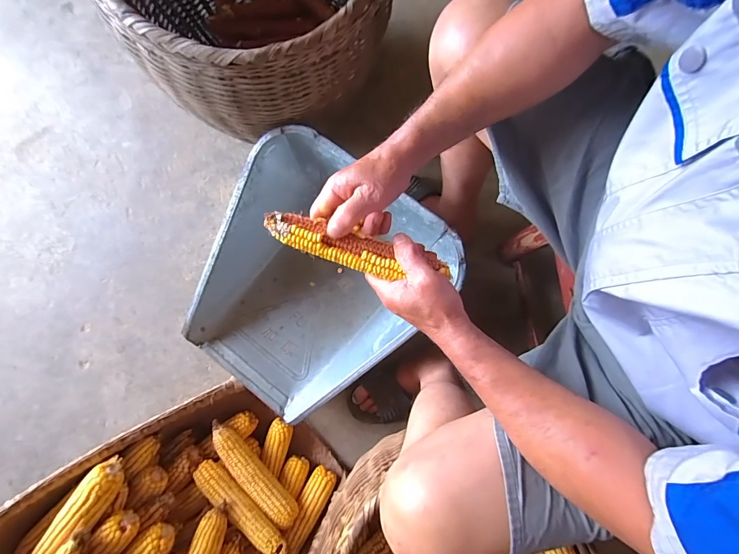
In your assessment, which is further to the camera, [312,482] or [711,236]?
[312,482]

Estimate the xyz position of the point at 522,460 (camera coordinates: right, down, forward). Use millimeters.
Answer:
(146, 175, 335)

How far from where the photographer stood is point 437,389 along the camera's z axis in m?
0.498

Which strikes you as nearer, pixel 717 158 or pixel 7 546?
pixel 717 158

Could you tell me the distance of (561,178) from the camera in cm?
43.5

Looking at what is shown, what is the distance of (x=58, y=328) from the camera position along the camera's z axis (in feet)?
2.576

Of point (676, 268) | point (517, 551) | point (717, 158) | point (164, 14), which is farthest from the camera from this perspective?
point (164, 14)

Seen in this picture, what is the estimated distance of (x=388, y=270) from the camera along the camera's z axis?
1.231 ft

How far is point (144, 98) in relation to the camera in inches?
34.44

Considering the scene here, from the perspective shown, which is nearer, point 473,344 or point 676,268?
point 676,268

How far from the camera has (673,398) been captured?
0.322 m

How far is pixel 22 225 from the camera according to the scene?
0.825 m

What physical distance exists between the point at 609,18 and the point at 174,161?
34.33 inches

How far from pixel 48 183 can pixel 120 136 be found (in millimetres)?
200

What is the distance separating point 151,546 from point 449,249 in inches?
25.80

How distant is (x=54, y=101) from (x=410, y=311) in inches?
42.58

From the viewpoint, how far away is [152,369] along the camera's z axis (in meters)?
0.778

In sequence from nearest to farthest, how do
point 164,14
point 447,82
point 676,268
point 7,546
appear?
point 676,268
point 447,82
point 7,546
point 164,14

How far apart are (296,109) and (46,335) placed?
2.469 ft

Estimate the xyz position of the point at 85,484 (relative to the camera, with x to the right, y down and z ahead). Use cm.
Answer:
(-41.9, 30.6, 51.8)

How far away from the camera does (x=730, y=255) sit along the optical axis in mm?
213

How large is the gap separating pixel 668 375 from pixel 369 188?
330 millimetres

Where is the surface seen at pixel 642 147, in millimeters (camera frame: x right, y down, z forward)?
(222, -105, 285)
